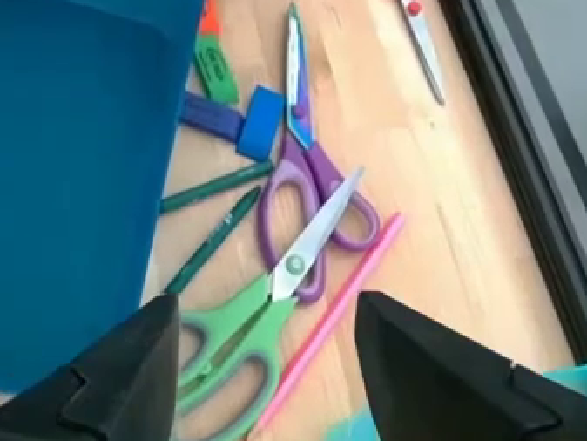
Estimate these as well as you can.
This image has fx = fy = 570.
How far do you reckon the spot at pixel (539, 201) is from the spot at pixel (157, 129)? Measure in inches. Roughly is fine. approx. 10 in
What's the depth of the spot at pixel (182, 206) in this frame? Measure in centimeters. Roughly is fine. approx. 31 cm
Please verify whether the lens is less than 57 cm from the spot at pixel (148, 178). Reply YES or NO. YES
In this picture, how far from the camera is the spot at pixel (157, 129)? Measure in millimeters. approx. 325 mm
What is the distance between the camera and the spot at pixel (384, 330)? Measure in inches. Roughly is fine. approx. 4 in
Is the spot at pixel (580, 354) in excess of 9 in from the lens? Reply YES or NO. YES
